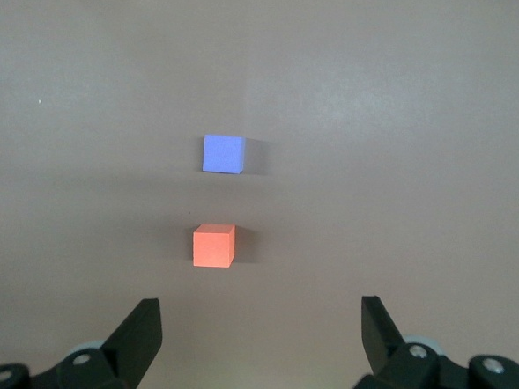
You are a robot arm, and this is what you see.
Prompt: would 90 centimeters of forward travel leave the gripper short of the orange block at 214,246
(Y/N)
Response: N

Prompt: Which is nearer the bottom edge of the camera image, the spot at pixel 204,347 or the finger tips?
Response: the spot at pixel 204,347

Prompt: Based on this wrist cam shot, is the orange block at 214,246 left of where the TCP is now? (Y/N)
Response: Y

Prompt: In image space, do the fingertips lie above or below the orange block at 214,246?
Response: below

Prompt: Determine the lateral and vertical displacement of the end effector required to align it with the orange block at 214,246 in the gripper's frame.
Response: left 10.4 centimeters, down 10.4 centimeters

